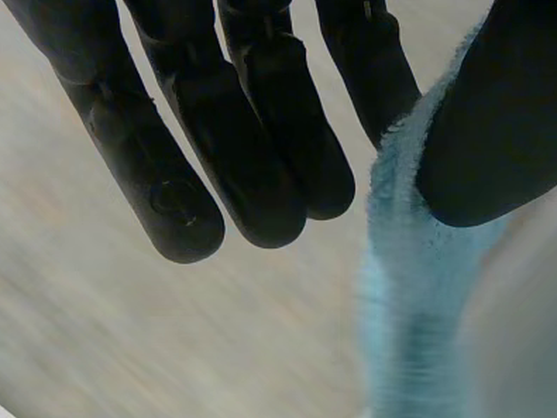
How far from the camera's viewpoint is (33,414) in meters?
0.576

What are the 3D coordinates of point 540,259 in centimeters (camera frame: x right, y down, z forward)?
(26.2, 4.9, 52.7)

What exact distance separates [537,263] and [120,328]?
16.94 inches

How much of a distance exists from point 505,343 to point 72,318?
42.7cm

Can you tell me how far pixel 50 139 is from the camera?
0.589 metres

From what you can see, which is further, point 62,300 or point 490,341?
point 62,300

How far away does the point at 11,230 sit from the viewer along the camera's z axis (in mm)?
583

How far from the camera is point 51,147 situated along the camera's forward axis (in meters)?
0.588

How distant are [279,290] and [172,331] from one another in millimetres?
120

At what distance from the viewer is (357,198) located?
1.990ft

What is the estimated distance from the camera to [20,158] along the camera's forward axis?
58.6 centimetres

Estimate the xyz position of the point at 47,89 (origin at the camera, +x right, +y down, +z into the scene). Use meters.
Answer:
(-0.231, -0.118, 0.590)

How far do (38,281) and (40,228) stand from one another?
5.5 cm

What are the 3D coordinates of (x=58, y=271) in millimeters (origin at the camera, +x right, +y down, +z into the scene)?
(-223, 65, 584)

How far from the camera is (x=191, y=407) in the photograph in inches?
23.03

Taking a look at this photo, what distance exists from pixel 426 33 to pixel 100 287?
0.445 meters

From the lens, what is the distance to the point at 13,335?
57.9 cm

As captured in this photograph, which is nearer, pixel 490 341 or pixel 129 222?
pixel 490 341

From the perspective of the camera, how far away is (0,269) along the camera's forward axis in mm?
581

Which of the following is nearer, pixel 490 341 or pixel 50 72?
pixel 490 341

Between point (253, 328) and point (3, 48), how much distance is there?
37.6 centimetres
